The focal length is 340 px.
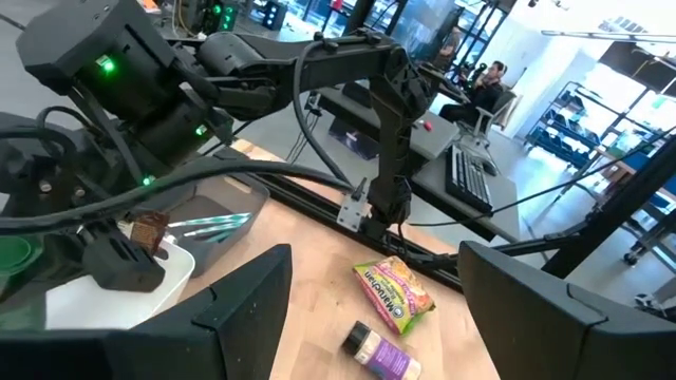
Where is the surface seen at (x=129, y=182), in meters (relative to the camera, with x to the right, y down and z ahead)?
(-0.164, -0.009, 0.264)

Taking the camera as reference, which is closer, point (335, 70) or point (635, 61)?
point (335, 70)

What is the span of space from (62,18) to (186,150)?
0.114 m

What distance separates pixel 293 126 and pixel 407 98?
296.1cm

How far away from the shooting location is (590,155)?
4845mm

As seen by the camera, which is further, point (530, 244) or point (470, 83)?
point (470, 83)

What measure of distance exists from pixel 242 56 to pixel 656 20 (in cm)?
551.3

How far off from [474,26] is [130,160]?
5.261 meters

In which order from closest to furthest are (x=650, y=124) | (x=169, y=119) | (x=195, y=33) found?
(x=169, y=119) < (x=195, y=33) < (x=650, y=124)

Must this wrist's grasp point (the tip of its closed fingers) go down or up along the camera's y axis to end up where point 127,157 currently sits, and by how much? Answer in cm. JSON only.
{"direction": "up", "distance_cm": 4.6}

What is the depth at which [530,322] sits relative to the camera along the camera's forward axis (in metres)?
0.072

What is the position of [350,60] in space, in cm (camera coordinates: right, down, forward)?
(1.0, -14.4, 36.9)

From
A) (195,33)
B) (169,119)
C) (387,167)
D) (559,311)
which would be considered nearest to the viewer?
(559,311)

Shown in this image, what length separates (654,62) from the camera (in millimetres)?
4260

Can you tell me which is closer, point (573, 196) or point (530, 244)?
point (530, 244)

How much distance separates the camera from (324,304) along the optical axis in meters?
0.557

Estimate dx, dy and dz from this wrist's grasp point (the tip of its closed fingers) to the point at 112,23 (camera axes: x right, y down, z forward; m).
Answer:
(-0.150, -0.123, 0.098)

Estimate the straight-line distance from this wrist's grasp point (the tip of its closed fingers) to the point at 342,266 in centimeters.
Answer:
55.4

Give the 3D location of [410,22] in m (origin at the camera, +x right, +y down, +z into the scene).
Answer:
(0.198, -0.486, 0.967)

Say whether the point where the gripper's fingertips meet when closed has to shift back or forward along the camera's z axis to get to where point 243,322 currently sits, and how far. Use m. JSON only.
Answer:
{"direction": "back", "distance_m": 0.041}

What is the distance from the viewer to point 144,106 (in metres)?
0.245

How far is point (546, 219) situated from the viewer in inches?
162.11

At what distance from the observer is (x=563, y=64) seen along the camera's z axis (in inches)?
183.43

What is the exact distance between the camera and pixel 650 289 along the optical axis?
3620 mm

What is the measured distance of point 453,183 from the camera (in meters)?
1.002

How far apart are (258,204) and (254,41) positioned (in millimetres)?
342

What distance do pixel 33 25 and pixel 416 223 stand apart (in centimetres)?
81.2
